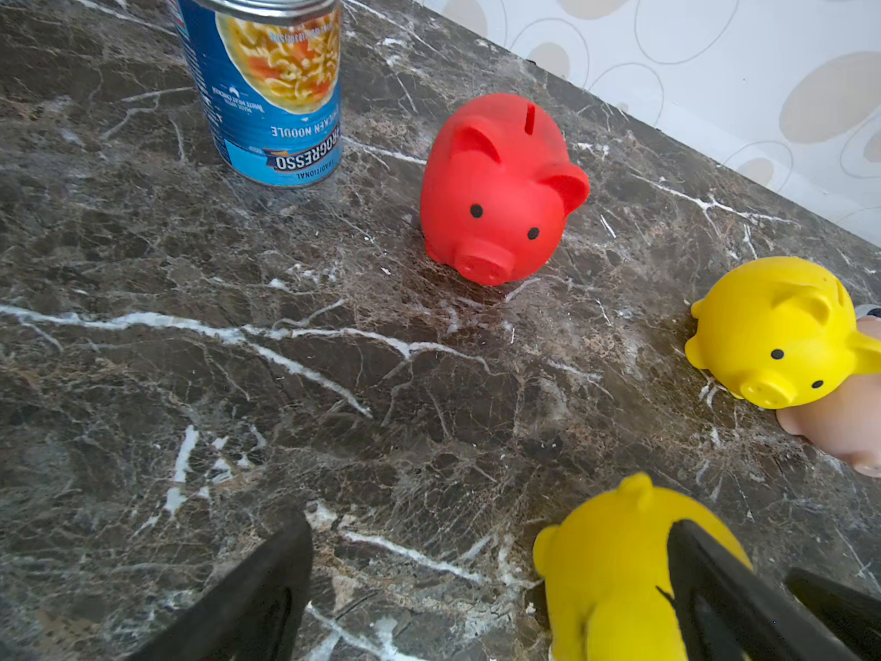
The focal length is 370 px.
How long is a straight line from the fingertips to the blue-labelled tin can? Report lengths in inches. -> 9.3 in
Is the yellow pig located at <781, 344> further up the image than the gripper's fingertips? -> yes
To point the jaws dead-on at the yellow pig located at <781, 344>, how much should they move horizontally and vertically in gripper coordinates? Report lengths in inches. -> right by 8.2 in and down by 1.5 in
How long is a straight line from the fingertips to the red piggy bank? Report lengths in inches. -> 6.7 in
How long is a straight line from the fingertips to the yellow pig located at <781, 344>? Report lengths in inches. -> 10.7 in
